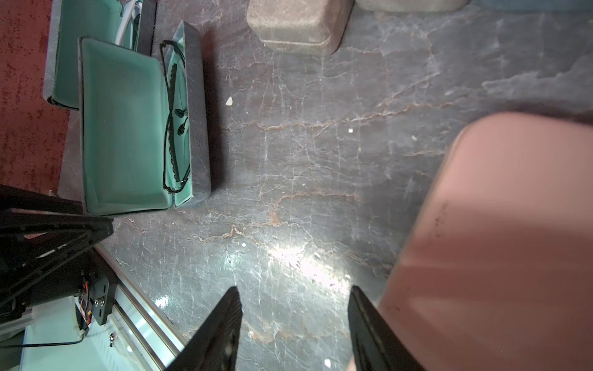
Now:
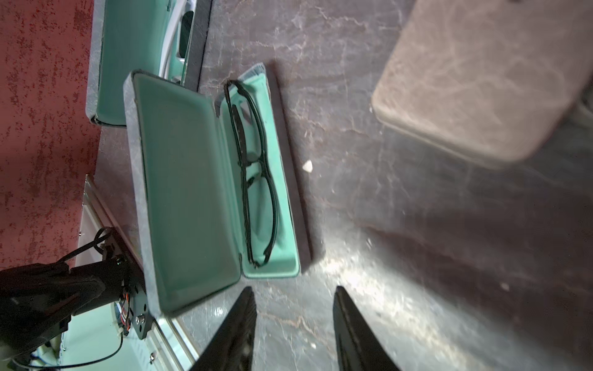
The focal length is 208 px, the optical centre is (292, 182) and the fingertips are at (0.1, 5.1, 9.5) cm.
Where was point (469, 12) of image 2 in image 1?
out of view
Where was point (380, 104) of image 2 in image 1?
[250, 18]
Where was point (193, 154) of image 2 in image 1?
[135, 106]
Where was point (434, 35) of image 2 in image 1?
out of view
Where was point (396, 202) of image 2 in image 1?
[285, 102]
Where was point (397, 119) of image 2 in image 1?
[260, 25]
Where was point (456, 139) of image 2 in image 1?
[289, 22]
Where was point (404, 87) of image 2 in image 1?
[260, 3]
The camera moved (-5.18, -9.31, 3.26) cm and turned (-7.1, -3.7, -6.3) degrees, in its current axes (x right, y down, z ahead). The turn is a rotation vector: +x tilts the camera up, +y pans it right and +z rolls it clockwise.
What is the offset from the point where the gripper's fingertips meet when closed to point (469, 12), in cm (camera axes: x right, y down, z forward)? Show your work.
Same point in image 1: out of view, so can't triangulate
Depth ≈ 8.4 cm
Right of the camera ≈ 7.2 cm
Down from the camera ≈ -6.4 cm
From the fingertips = (right, down, depth) − fingertips = (7.2, -6.4, 8.4) − (0.1, 5.1, 9.5) = (7.1, -11.5, -1.1) cm
Would closing now pinch that exact spot? no
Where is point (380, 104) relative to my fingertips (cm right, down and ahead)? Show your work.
Same point in image 1: (250, 18)
Lens distortion: small, but non-square pixels can throw off triangulation
Depth ≈ 10.3 cm
Right of the camera ≈ 4.4 cm
Down from the camera ≈ -3.6 cm
From the fingertips = (right, down, depth) − fingertips = (4.4, -3.6, 10.3) − (0.1, 5.1, 9.5) = (4.3, -8.7, 0.8) cm
Would closing now pinch that exact spot? no
